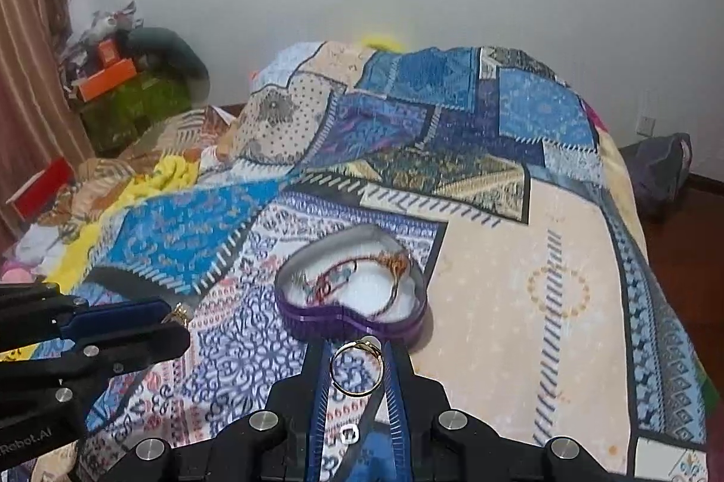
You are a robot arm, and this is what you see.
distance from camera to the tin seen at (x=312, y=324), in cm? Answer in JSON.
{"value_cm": 23.3}
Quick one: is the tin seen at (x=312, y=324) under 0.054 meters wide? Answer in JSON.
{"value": false}
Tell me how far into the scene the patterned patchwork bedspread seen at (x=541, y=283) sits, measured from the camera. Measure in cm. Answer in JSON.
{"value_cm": 26.5}
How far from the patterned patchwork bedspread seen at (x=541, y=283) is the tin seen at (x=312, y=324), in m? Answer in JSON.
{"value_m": 0.180}
